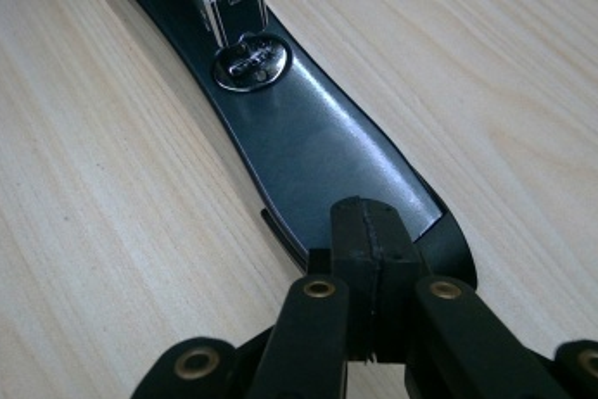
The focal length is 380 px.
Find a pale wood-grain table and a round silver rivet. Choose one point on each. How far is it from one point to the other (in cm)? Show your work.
Pale wood-grain table: pixel (83, 215), depth ≈ 12.9 cm
Round silver rivet: pixel (251, 63), depth ≈ 13.3 cm
Gap across the image ≈ 7.9 cm
Depth gap = 13.3 − 12.9 = 0.4 cm
Straight-line distance = √(gap across the image² + depth gap²) = √(7.9² + 0.4²) = 7.9 cm
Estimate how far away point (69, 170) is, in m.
0.134
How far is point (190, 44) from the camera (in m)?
0.137
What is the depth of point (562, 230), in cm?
13.0
